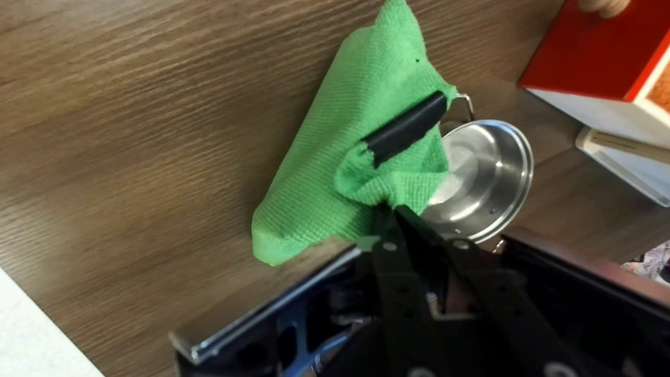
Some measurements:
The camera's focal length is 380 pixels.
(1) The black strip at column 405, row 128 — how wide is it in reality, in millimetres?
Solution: ~14 mm.
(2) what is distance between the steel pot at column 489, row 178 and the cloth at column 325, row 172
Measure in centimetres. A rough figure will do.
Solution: ~18 cm.
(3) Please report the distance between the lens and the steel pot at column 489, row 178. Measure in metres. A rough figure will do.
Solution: ~0.30 m.
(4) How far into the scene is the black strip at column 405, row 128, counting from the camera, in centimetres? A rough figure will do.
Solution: ~17 cm.
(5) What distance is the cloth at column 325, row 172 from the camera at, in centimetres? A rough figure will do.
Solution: ~17 cm.
